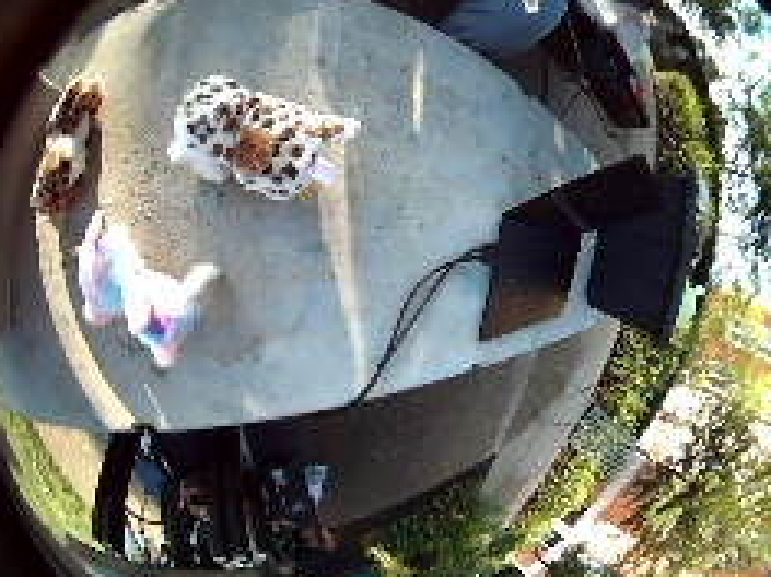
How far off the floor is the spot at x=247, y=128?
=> 0.076 m.
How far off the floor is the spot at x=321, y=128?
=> 0.079 m.
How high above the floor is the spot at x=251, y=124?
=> 0.074 m.
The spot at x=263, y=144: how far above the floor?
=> 0.101 m.
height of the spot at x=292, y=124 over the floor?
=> 0.082 m.
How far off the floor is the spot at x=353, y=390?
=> 0.000 m.
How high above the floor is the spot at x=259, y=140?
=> 0.098 m.
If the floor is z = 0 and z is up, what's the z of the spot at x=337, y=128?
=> 0.083 m.
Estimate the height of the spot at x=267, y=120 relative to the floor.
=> 0.076 m.
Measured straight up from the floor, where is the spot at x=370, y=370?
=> 0.000 m.
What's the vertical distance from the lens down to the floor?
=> 0.293 m.
